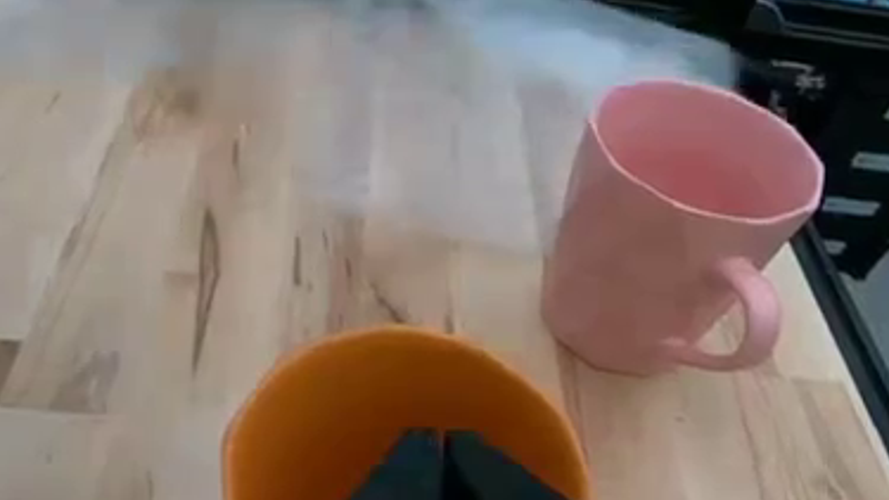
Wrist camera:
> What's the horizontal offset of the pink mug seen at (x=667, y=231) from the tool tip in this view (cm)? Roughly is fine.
right by 10cm
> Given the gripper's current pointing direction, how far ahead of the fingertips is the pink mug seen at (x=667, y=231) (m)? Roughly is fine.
~0.18m
